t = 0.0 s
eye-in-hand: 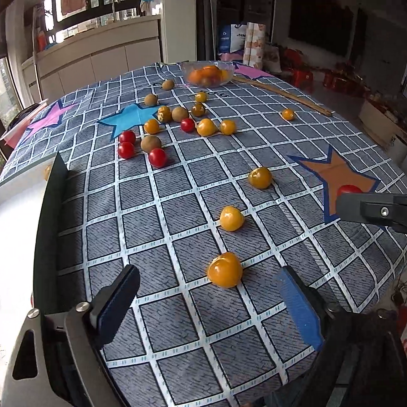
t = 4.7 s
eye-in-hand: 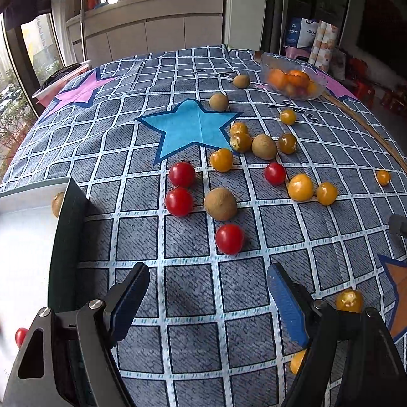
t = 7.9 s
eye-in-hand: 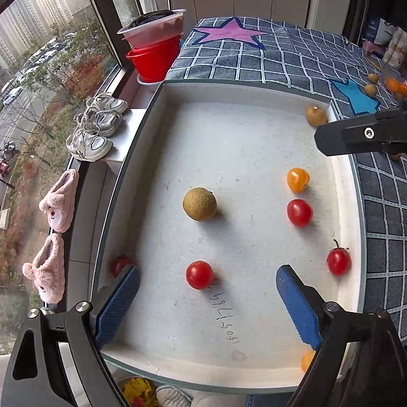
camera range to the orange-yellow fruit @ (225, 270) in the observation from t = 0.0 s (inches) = 4.8
